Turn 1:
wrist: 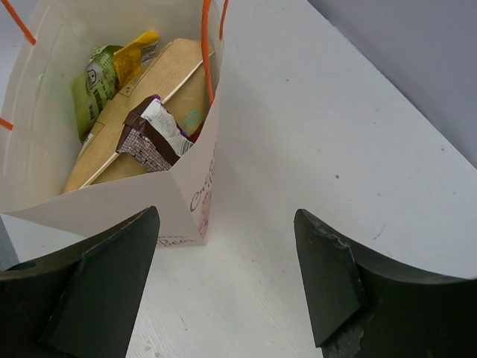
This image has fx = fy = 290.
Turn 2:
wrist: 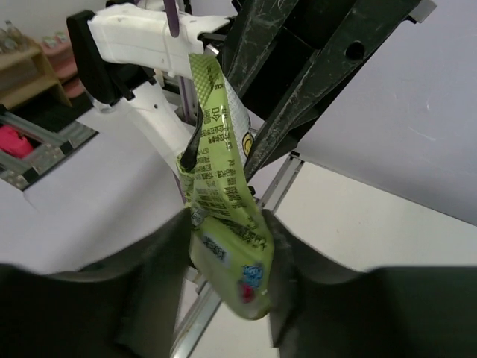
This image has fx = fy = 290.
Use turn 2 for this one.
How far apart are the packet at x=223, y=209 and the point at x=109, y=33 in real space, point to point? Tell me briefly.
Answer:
About 0.333 meters, straight-line.
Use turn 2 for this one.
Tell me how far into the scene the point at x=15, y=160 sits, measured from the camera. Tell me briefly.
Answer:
The point at x=15, y=160 sits about 0.735 meters away.
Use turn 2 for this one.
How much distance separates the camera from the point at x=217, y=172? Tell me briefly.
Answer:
Roughly 0.115 meters.
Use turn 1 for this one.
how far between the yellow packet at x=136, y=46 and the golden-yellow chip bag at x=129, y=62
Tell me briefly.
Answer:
0.017 meters or so.
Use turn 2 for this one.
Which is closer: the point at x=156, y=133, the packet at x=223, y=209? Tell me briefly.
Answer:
The closer one is the packet at x=223, y=209.
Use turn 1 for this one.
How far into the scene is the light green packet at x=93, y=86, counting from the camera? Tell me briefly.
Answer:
Estimated at 0.278 meters.
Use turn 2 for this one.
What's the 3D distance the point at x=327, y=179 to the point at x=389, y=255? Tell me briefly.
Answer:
I'd say 0.219 meters.
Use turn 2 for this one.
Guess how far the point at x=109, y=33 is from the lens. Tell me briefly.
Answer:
Somewhere near 0.349 meters.
